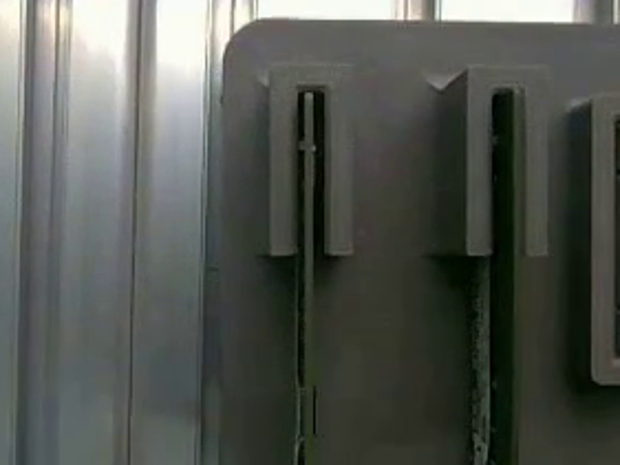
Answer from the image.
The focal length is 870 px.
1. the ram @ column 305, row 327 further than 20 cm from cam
No.
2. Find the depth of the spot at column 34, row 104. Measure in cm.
18.7 cm.
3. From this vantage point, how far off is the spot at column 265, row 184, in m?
0.166 m.
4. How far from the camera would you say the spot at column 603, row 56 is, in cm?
18.9 cm.
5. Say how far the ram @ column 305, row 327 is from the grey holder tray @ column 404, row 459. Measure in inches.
1.7 in.
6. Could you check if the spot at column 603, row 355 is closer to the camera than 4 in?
No.
